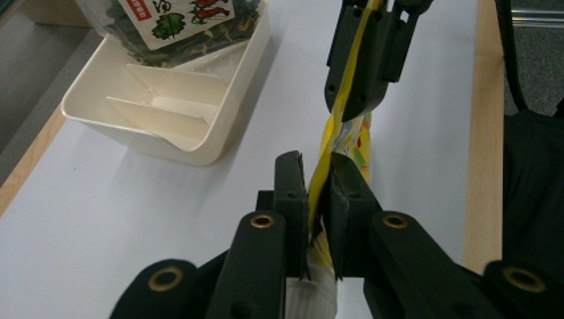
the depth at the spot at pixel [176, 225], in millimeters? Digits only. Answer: 300
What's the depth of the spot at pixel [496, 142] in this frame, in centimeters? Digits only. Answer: 27.7
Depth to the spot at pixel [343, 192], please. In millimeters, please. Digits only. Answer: 84
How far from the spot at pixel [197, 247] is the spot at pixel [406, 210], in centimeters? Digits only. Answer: 20.3
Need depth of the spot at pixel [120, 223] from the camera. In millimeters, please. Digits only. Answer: 314
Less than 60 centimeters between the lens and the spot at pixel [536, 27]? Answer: no
